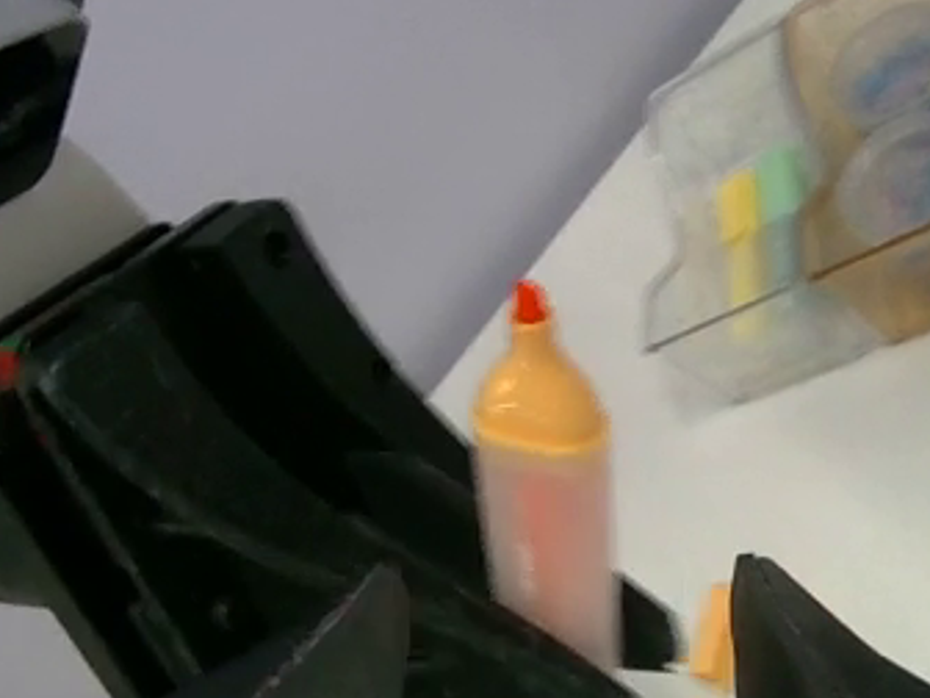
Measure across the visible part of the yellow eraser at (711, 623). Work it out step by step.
Real span ≈ 3.9 cm
Opposite edges: (711, 588), (711, 682)
Span in the image = 682 - 588 = 94 px
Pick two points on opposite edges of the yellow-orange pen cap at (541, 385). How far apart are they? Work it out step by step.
Real span ≈ 2.5 cm
Opposite edges: (541, 289), (541, 452)
Span in the image = 452 - 289 = 163 px
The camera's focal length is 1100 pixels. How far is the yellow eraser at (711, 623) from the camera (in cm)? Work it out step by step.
Distance from the camera = focal length * real span / span in the image = 1100 * 3.9 / 94 = 45.6 cm
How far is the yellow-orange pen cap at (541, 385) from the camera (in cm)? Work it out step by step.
Distance from the camera = focal length * real span / span in the image = 1100 * 2.5 / 163 = 16.9 cm
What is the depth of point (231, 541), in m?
0.185
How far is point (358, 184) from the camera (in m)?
0.633
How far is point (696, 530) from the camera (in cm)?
49.8
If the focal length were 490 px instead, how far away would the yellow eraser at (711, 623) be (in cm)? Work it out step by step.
Distance from the camera = focal length * real span / span in the image = 490 * 3.9 / 94 = 20.3 cm
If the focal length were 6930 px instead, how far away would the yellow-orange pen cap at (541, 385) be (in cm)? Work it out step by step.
Distance from the camera = focal length * real span / span in the image = 6930 * 2.5 / 163 = 106.3 cm
